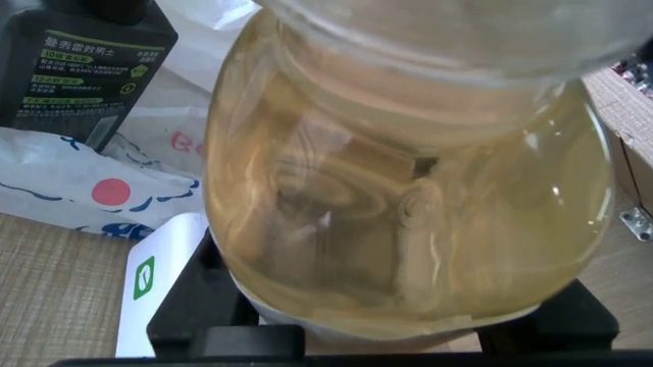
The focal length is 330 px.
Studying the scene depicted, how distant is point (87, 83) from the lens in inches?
5.79

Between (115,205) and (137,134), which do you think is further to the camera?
(137,134)

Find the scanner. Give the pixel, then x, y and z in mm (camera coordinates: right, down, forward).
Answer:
(140,315), at (-85, 61, 152)

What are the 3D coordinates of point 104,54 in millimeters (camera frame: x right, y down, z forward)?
(-94, -55, 140)

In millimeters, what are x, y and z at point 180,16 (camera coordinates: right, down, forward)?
(-123, -141, 280)

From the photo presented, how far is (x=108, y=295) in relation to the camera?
0.174 m

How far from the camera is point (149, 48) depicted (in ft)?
0.502

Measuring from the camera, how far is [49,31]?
4.71 inches

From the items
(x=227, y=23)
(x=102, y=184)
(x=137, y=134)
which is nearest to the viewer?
(x=102, y=184)

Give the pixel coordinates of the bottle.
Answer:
(409, 204)

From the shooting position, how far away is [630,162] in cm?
20.7

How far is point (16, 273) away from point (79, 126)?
74mm

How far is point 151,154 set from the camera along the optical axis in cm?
23.9

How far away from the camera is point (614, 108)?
8.42 inches

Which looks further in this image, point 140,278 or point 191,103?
point 191,103

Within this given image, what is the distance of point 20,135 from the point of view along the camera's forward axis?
5.18 inches

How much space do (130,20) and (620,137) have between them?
27.7 centimetres

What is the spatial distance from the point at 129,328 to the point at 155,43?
133 mm

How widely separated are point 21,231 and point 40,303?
0.119ft
